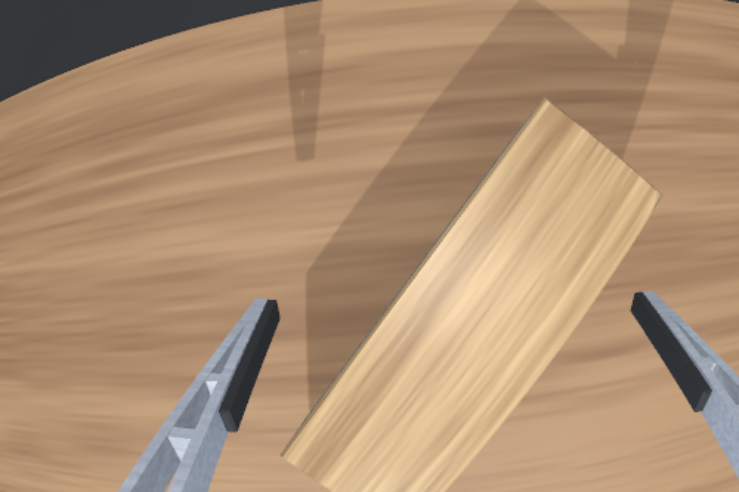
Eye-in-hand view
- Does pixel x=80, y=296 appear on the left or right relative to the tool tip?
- Left.
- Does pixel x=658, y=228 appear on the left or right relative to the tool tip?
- Right.
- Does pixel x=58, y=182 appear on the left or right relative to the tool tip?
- Left.
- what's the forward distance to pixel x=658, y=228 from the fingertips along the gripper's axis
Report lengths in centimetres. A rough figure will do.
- Around 4 centimetres.
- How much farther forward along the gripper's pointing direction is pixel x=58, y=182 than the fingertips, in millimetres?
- Around 48 millimetres.
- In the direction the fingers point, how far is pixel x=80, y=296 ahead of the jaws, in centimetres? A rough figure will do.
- Around 3 centimetres.
